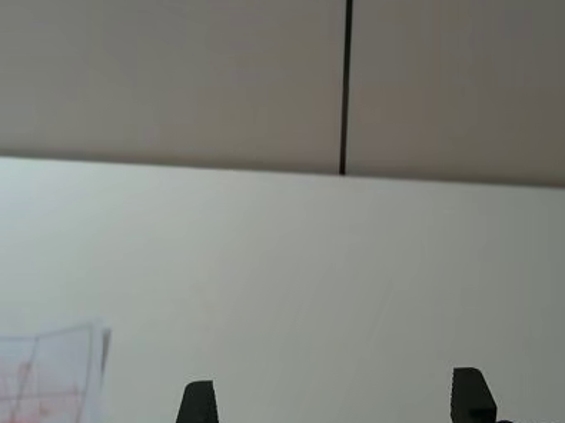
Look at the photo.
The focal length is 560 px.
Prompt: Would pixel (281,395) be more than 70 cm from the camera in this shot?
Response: Nope.

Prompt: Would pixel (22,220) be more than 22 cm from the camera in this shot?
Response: Yep.

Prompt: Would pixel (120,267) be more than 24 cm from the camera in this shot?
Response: Yep.

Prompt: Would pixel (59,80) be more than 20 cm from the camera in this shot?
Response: Yep.

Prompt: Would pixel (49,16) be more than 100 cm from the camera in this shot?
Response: Nope.

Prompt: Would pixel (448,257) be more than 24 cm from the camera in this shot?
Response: Yep.

